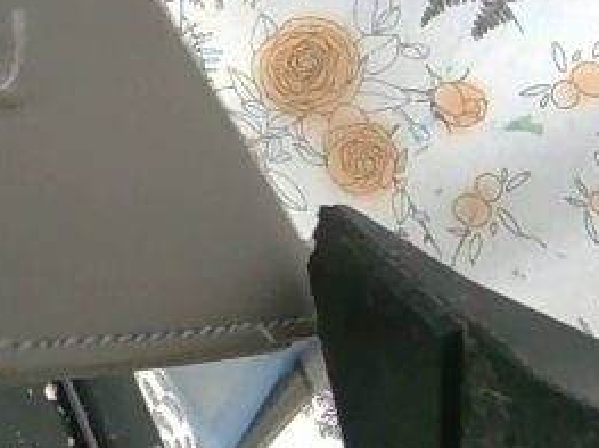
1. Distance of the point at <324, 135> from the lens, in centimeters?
38.2 centimeters from the camera.
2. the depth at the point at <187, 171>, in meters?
It's about 0.152 meters away.
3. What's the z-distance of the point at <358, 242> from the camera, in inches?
5.2 inches, roughly.
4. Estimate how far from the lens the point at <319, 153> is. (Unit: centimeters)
Close to 38.2 centimeters.
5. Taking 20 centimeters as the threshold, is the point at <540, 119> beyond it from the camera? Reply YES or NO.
YES
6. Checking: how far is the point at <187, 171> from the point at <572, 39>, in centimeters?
It's about 25.2 centimeters.
